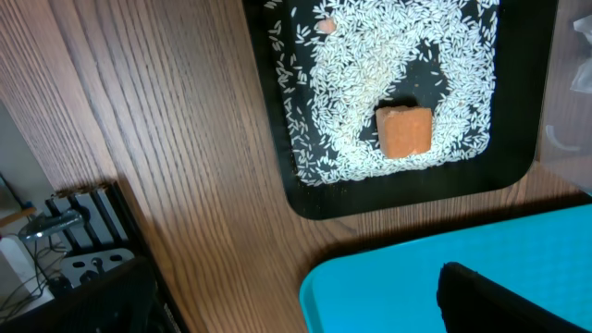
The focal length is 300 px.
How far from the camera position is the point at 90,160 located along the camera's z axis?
9.96 inches

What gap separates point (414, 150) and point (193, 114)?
0.578ft

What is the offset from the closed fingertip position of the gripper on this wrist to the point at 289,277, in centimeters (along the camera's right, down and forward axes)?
(-0.8, 8.1, 21.7)

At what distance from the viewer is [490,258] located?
309mm

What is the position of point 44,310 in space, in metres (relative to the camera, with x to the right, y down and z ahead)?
(-0.051, 0.029, 0.060)

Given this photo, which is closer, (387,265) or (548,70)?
(548,70)

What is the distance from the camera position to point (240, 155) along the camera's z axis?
254mm

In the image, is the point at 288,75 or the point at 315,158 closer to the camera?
the point at 288,75

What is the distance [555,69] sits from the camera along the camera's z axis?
23.2cm

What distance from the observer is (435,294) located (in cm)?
32.7

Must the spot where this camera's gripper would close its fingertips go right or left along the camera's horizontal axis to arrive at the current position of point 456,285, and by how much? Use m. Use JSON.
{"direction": "right", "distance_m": 0.047}

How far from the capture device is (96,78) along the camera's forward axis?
0.743 ft

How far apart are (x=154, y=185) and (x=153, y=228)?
4.7cm

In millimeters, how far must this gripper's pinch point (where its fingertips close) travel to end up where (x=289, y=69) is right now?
169

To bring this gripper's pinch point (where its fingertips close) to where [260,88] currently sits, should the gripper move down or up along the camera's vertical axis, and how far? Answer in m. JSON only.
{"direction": "up", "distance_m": 0.095}

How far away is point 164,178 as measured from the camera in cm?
26.1

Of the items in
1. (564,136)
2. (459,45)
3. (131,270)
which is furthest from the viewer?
(564,136)

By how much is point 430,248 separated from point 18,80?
1.259ft

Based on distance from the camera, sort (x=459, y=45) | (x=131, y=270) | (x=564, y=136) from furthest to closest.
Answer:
1. (x=564, y=136)
2. (x=459, y=45)
3. (x=131, y=270)

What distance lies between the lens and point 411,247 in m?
0.30

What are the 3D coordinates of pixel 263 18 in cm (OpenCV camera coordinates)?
(-2.4, -10.5, 21.1)

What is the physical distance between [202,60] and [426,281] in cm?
30.6

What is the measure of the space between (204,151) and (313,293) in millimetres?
187

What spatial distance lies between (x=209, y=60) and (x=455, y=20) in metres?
0.18

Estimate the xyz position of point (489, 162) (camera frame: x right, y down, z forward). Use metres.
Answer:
(0.168, -0.005, 0.260)

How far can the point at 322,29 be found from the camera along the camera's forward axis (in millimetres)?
214
